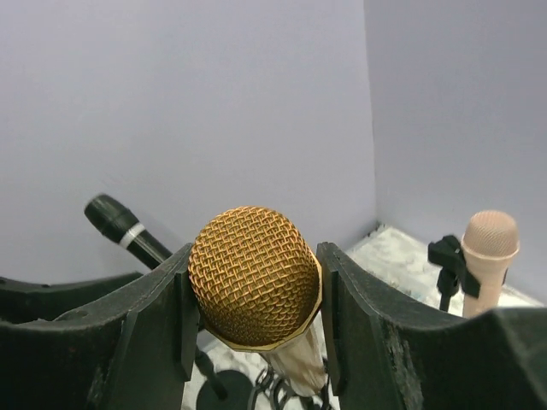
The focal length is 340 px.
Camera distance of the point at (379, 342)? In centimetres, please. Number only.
6.3
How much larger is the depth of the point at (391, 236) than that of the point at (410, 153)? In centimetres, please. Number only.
12.6
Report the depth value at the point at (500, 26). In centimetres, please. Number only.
49.5
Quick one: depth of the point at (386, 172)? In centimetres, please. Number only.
84.2
